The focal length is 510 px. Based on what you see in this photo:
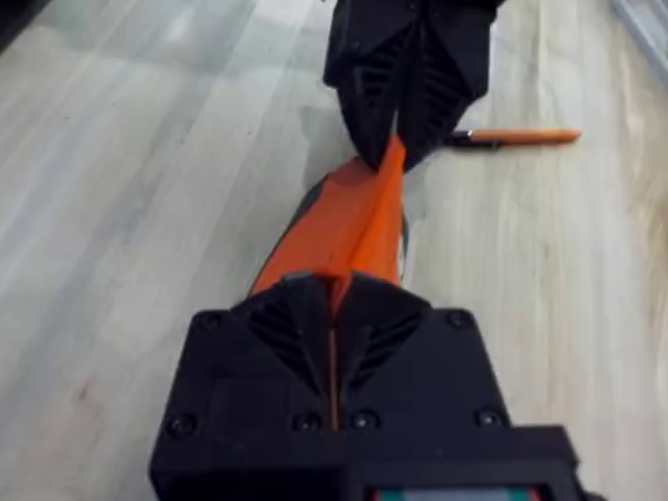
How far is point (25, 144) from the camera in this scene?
339 mm

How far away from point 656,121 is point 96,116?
501 mm

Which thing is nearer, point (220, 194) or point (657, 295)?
point (220, 194)

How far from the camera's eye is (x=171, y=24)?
42.3cm

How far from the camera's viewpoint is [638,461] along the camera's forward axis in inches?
12.62

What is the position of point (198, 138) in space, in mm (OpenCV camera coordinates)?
(-99, -82, 370)

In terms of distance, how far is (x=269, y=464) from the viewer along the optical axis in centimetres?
9.9

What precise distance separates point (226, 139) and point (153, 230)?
9.2 cm

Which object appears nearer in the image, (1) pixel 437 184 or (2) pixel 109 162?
(2) pixel 109 162

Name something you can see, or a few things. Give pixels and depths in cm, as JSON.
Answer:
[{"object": "pens", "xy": [518, 137], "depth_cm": 43.2}]

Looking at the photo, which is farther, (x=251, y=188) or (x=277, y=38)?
(x=277, y=38)

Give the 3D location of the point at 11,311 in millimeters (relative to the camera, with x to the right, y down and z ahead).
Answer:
(-181, 34, 285)

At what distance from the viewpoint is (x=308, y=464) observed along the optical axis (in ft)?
0.324

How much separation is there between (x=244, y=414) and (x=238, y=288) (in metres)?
0.209

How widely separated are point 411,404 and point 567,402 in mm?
255

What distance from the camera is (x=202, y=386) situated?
0.407 ft

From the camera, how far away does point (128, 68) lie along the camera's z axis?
39.0 centimetres

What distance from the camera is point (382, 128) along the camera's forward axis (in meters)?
0.276
